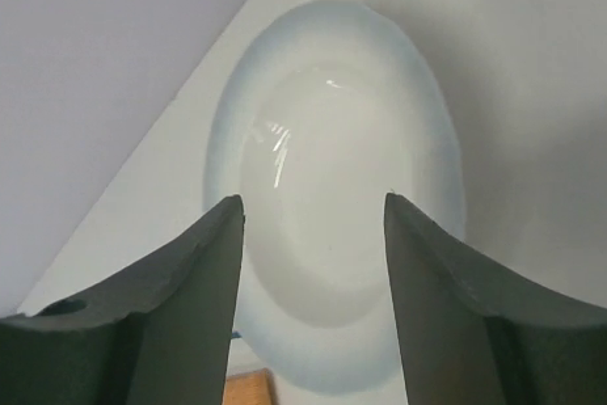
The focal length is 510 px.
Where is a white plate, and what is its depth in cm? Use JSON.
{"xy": [332, 119], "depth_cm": 30.3}
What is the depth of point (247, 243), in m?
0.333
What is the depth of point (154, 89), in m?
0.476
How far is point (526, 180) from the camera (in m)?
0.224
